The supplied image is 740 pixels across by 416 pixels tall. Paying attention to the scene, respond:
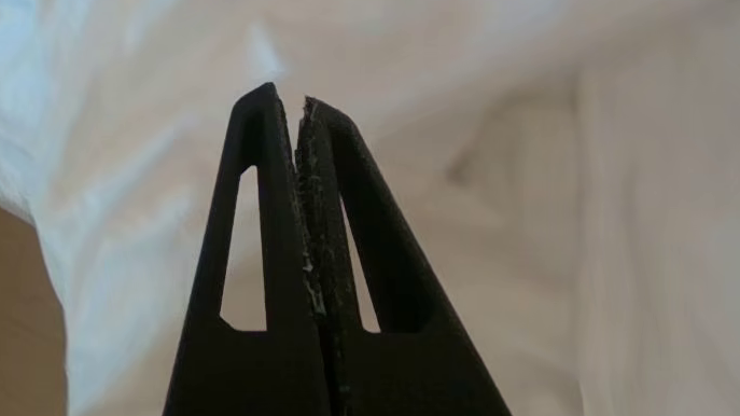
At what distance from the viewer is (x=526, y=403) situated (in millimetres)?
282

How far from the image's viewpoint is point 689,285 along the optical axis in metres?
0.247

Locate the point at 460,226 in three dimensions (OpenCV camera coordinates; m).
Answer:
(0.034, 0.007, 0.285)

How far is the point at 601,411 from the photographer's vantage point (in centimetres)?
26.2

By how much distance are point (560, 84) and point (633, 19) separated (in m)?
0.034

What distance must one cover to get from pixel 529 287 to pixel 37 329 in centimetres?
120.8

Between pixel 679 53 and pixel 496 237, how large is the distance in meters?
0.090

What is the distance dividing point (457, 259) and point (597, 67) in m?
0.088

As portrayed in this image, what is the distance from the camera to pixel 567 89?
0.276m

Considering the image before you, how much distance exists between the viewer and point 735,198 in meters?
0.244

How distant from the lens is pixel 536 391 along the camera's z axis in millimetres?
280

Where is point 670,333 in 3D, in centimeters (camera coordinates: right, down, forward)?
(9.4, 3.9, 24.9)

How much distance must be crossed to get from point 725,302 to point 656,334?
2.3 centimetres

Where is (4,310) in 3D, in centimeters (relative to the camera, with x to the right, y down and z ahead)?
(-71.8, 20.7, 129.8)

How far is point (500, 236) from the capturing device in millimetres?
280

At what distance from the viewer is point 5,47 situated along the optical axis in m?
0.485

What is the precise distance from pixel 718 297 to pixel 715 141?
50 millimetres

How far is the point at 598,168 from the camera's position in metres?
0.265
